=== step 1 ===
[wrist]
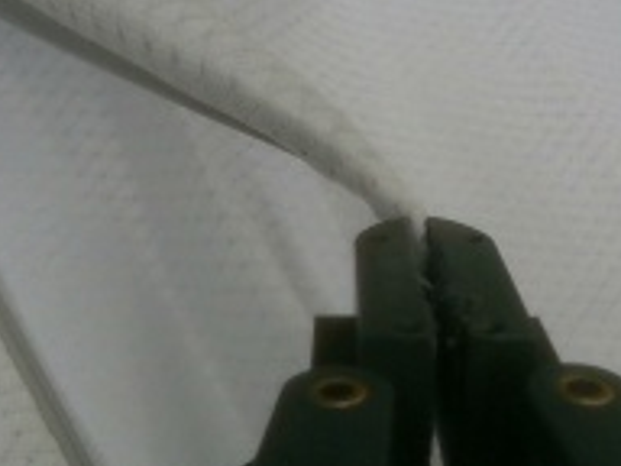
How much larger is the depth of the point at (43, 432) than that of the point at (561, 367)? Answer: 0.109 meters.
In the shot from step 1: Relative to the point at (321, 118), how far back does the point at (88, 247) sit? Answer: 0.071 meters.
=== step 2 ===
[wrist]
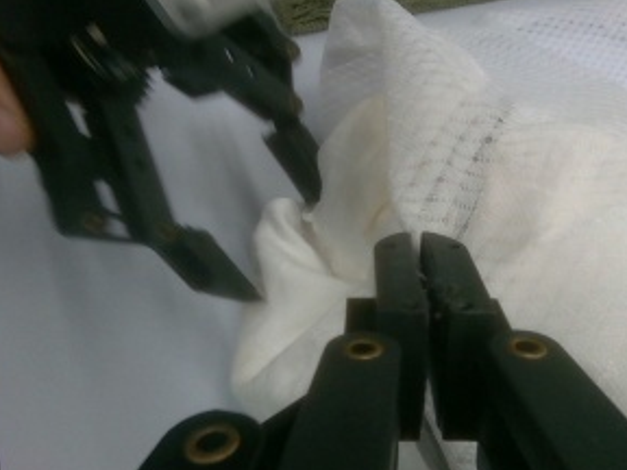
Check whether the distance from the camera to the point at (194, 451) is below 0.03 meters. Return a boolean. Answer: False
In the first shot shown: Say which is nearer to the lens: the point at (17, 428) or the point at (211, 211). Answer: The point at (17, 428).
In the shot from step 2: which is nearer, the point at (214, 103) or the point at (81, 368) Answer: The point at (81, 368).
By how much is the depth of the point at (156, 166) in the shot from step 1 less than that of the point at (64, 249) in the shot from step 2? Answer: 0.038 meters.
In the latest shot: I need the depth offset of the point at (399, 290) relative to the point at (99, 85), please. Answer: -0.073 meters.
